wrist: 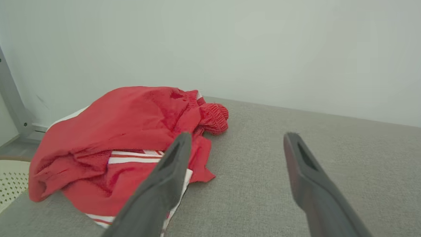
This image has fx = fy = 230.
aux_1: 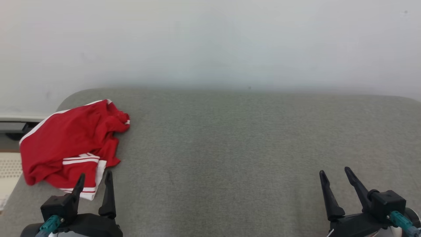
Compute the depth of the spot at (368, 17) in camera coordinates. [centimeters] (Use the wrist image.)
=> 50.6
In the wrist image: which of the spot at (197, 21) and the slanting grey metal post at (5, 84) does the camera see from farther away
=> slanting grey metal post at (5, 84)
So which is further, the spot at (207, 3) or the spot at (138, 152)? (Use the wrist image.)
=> spot at (207, 3)
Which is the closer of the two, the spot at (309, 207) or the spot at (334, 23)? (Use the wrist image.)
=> spot at (309, 207)
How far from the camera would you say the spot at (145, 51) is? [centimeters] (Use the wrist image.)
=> 65.2
